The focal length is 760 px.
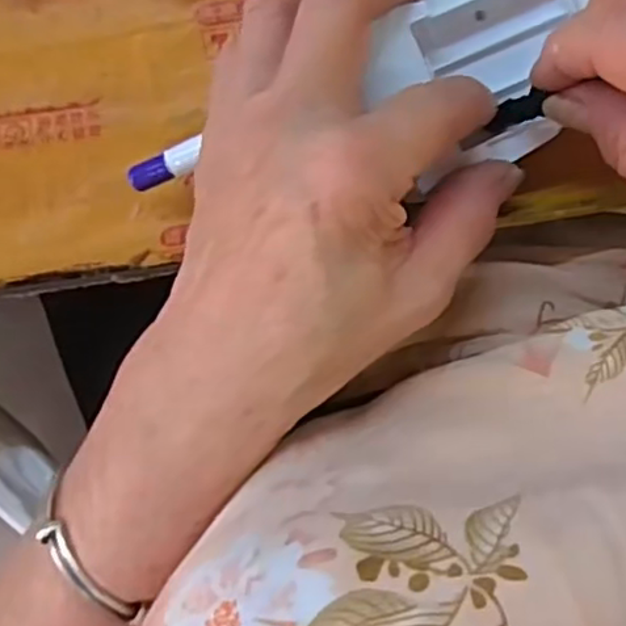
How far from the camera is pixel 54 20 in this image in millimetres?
281

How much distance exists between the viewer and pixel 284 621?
176 mm

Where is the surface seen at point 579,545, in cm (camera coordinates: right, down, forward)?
(5.9, 5.1, 17.1)

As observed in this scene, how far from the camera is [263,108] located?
208 mm

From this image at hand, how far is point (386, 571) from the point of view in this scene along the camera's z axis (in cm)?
17.7

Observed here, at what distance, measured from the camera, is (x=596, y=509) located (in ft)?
0.588

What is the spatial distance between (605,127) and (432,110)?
0.161 ft

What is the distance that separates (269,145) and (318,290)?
41 mm

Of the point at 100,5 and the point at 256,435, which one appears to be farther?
the point at 100,5

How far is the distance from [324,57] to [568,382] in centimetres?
12.4

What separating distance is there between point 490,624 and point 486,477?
0.164 feet

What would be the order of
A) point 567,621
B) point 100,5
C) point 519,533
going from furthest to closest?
point 100,5 → point 519,533 → point 567,621

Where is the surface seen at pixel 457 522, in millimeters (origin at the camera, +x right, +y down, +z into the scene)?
(35, 49, 186)

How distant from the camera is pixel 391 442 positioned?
0.233m

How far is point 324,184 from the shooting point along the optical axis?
0.189 metres

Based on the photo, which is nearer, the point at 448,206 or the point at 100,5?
the point at 448,206

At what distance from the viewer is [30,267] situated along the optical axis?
29.3 centimetres

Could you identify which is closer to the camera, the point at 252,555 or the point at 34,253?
the point at 252,555

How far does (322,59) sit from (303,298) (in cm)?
6.6

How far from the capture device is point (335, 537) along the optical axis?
189 millimetres

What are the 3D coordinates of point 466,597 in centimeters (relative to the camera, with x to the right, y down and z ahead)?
(3.2, 5.9, 16.5)

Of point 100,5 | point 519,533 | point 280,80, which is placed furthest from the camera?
point 100,5

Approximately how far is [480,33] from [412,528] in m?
0.165
